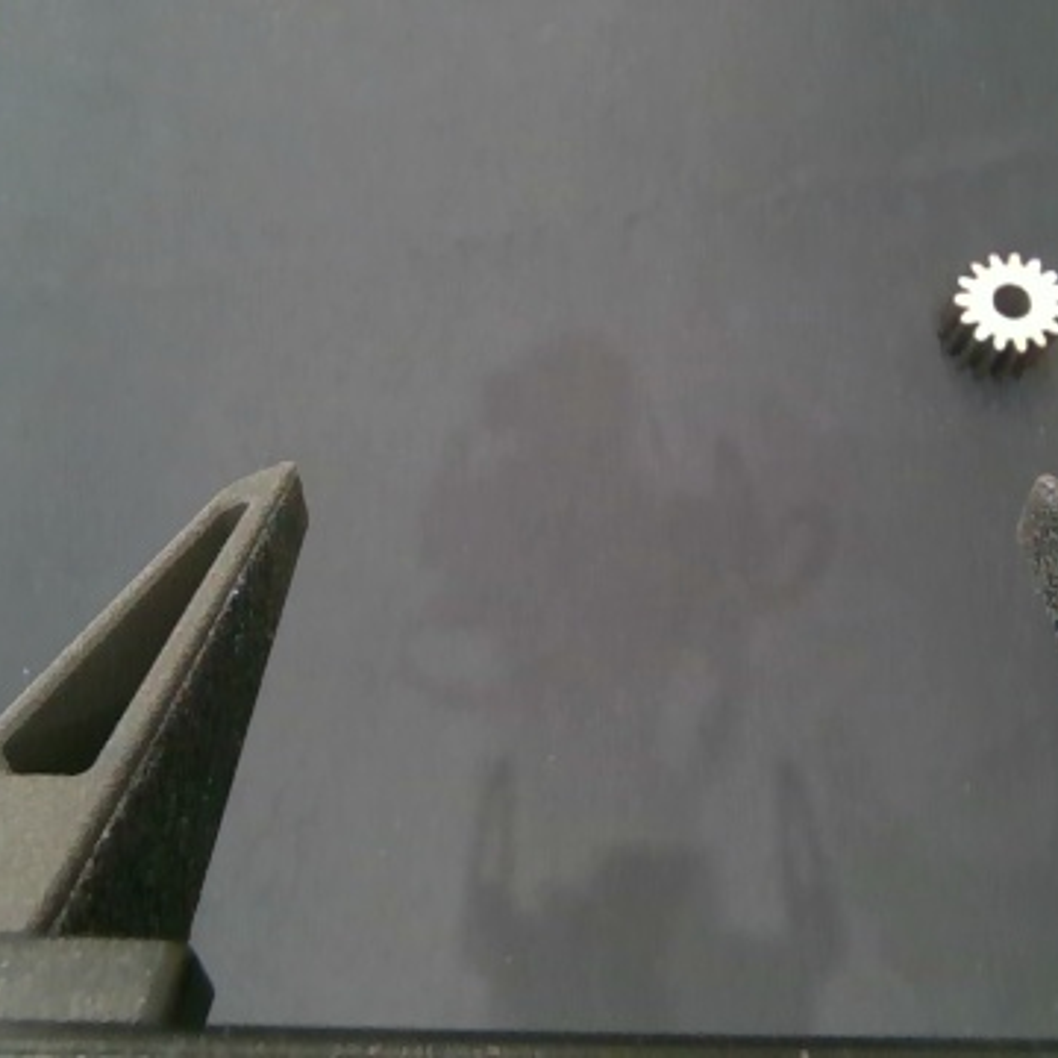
grip width for the gear = 0.039m.
